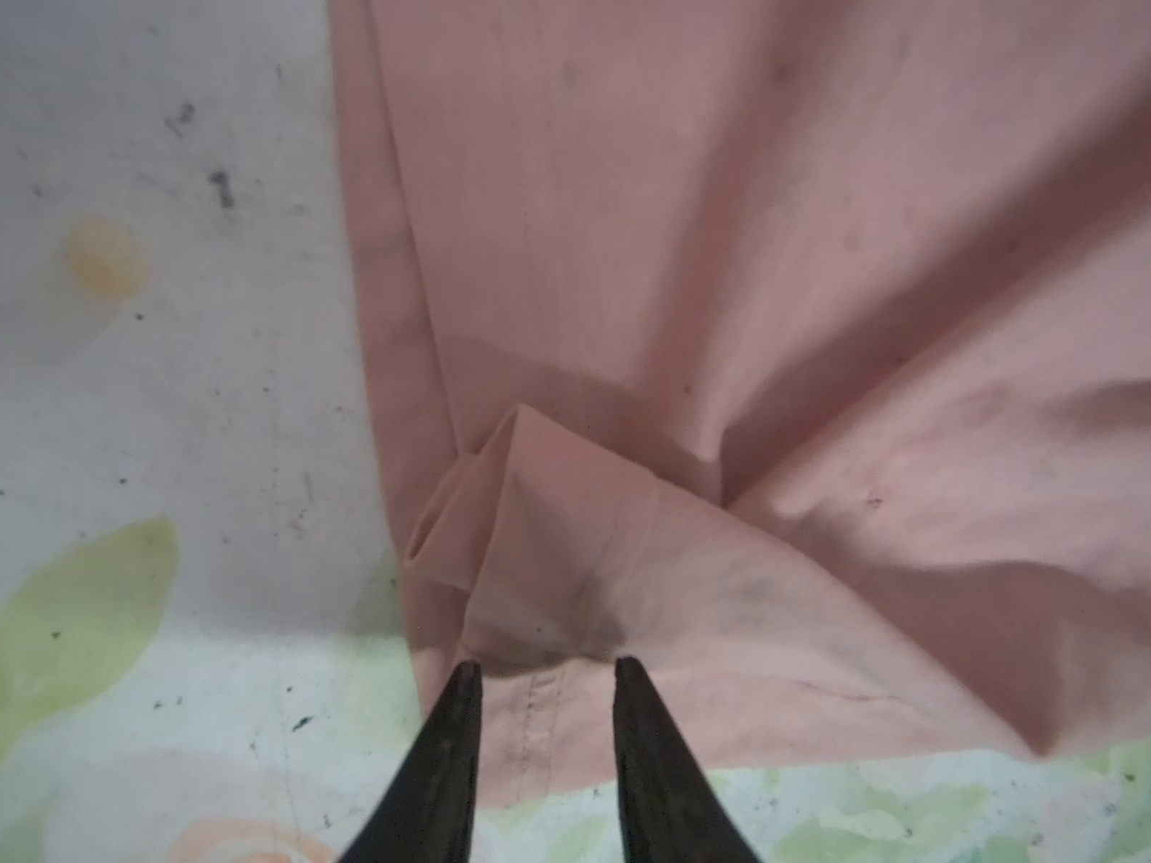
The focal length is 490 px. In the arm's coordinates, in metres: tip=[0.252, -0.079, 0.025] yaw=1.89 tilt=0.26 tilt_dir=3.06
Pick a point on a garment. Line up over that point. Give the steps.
Garment: at (809, 282)
Going straight down, the gripper lands at: (542, 666)
Error right in the picture ≈ 0.049 m
Error up in the picture ≈ 0.072 m
Picture right, in the arm's axes = (cos(yaw), sin(yaw)) = (cos(1.89), sin(1.89)) = (-0.314, 0.949)
Picture up, in the arm's axes = (-sin(yaw), cos(yaw)) = (-0.949, -0.314)
Move = error right * picture right + error up * picture up = 0.049 * (-0.314, 0.949) + 0.072 * (-0.949, -0.314) = (-0.084, 0.024) m
New position = tip + move = (0.252, -0.079) + (-0.084, 0.024) = (0.168, -0.055) m
Distance to move = sqrt((-0.084)^2 + 0.024^2) = 0.087 m
Lined up before moving (within 0.02 m)? 0.087 >= 0.02, so no
